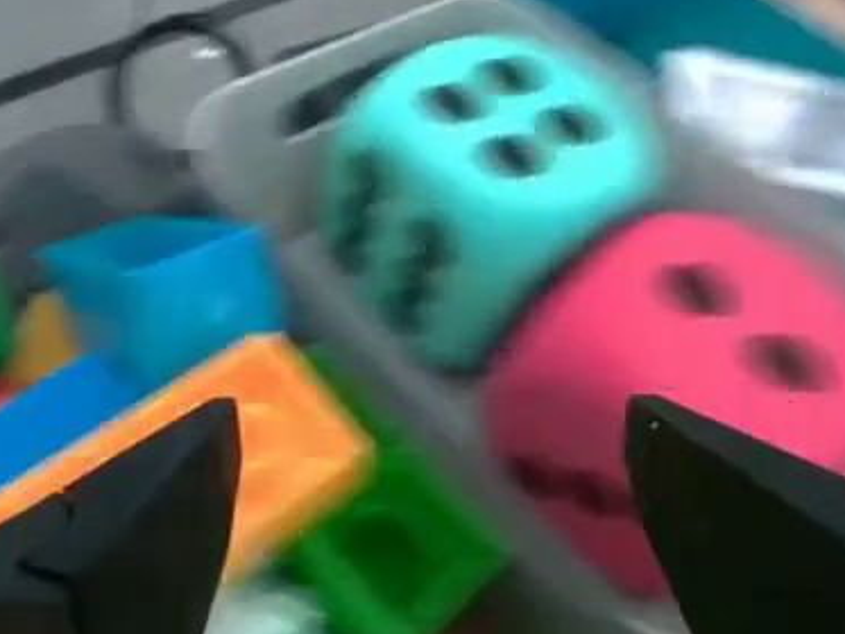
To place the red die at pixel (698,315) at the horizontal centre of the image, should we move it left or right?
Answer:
Left.
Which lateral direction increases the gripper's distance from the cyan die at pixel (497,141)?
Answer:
Left.
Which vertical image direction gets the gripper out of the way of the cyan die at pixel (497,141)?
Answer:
Down.
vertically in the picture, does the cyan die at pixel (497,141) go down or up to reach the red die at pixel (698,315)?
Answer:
Down.
